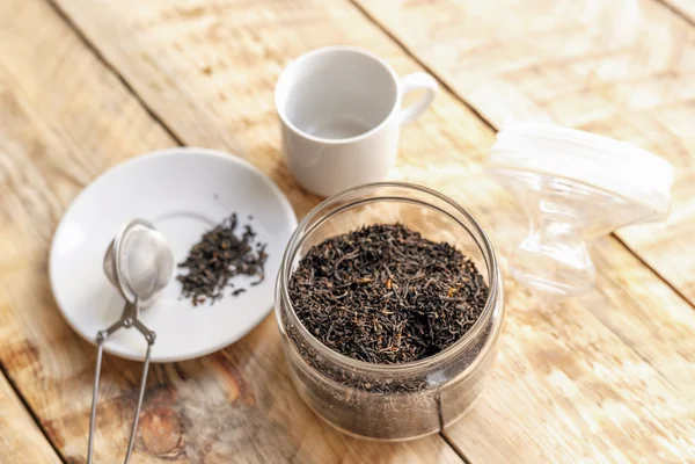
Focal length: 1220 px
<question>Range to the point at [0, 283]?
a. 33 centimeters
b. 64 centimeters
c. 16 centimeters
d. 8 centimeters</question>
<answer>b</answer>
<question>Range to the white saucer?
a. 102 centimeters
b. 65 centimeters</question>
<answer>b</answer>
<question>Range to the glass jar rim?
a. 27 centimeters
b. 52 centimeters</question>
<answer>b</answer>
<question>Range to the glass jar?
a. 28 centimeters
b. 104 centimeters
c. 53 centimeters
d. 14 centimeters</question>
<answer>c</answer>
